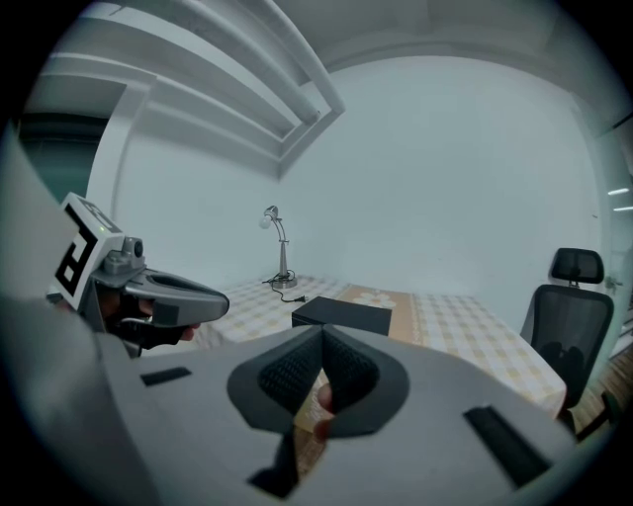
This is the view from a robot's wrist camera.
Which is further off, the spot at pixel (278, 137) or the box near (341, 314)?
The spot at pixel (278, 137)
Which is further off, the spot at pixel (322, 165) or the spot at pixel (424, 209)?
The spot at pixel (322, 165)
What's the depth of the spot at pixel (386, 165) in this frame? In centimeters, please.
69.1 cm
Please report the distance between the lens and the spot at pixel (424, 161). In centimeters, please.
59.6 cm
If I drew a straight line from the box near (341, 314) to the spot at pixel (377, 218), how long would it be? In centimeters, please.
58.4 cm
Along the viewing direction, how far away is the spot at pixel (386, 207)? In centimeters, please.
71.3 cm
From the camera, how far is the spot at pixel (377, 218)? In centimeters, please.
73.9 cm
